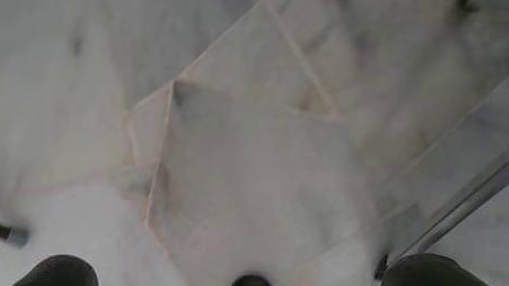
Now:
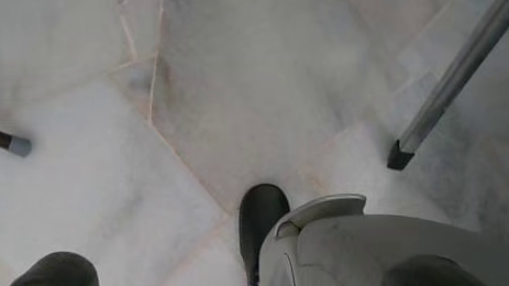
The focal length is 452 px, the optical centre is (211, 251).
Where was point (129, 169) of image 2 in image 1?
[122, 267]
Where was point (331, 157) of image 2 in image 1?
[316, 273]
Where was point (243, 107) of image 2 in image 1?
[237, 218]
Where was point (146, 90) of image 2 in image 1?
[145, 194]
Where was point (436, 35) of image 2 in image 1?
[423, 169]
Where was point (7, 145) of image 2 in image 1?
[5, 237]
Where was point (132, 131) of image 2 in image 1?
[128, 231]
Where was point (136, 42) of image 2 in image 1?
[140, 147]
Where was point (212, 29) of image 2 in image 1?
[214, 142]
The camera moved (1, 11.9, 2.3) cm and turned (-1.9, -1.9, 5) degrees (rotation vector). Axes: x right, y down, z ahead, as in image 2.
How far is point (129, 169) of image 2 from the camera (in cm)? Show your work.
In image 1: (122, 267)
Lens distortion: small
Corrected for the turn = (122, 267) rotated by (1.9, 1.9, -5) degrees = (139, 259)
Disparity in y = 259 - 169 = 90 px
Pixels from centre = 259 - 251 = 8 px
Depth = (focal length · move down - pixels from centre · move ahead) / disparity = (452 · 11.9 - 8 · 2.3) / 90 = (5378.8 - 18.4) / 90 = 5360.4 / 90 = 59.6 cm
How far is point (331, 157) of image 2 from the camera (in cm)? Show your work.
In image 1: (316, 273)
Lens distortion: small
Corrected for the turn = (316, 273) rotated by (1.9, 1.9, -5) degrees = (333, 248)
Disparity in y = 248 - 157 = 91 px
Pixels from centre = 248 - 251 = -3 px
Depth = (focal length · move down - pixels from centre · move ahead) / disparity = (452 · 11.9 - (-3) · 2.3) / 91 = (5378.8 - (-6.9)) / 91 = 5385.7 / 91 = 59.2 cm
